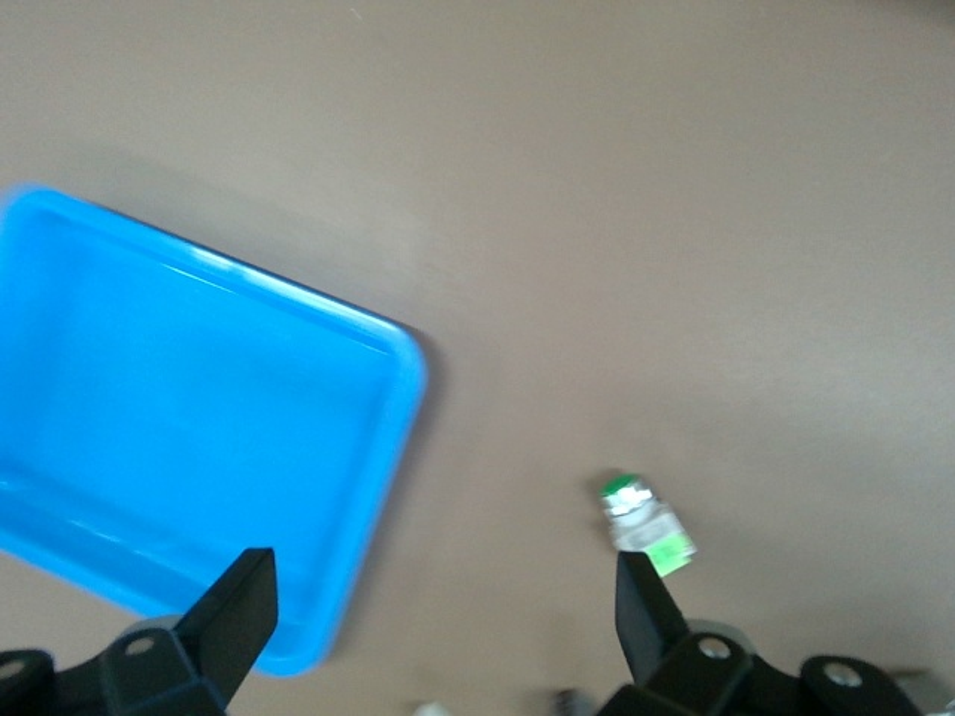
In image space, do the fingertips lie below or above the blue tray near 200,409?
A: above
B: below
B
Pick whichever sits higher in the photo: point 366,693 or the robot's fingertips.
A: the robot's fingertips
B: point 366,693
A
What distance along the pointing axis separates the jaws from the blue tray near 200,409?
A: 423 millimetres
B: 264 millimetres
B
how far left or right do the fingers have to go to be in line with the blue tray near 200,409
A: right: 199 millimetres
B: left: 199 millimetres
B
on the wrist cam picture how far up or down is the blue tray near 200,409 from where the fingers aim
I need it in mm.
up: 6 millimetres
